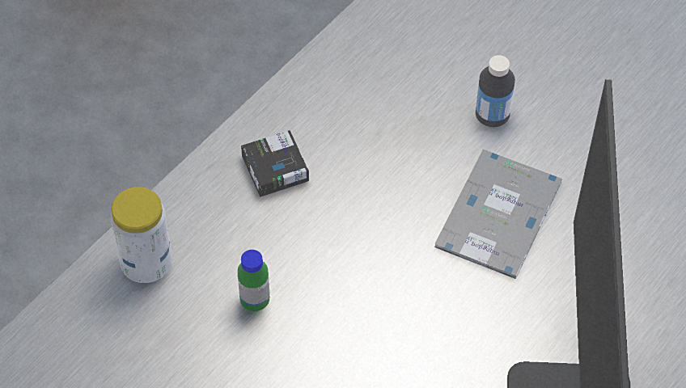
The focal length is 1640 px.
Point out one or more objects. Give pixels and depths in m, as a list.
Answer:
- book [498, 213]: 2.410 m
- jar [141, 234]: 2.244 m

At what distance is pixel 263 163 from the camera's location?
2434 millimetres

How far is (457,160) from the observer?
247.4cm

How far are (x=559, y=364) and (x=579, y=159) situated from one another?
36.0 centimetres

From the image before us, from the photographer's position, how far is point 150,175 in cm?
335.8

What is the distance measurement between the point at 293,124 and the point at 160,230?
344 mm

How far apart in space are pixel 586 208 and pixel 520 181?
13.31 inches

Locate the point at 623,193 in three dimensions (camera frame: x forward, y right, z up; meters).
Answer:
(2.442, 0.418, 0.001)

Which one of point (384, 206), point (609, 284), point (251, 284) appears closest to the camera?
point (609, 284)

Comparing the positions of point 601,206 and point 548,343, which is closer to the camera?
point 601,206

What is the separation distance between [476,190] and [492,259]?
4.82 inches

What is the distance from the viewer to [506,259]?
93.12 inches

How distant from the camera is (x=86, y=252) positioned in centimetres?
238.0

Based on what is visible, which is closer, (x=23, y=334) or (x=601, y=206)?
(x=601, y=206)

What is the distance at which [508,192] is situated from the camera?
7.974 feet

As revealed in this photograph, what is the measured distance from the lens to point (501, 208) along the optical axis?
2.415 m

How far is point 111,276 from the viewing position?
2358 mm

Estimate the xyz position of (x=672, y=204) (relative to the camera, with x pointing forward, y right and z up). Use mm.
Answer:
(2431, 490, -16)
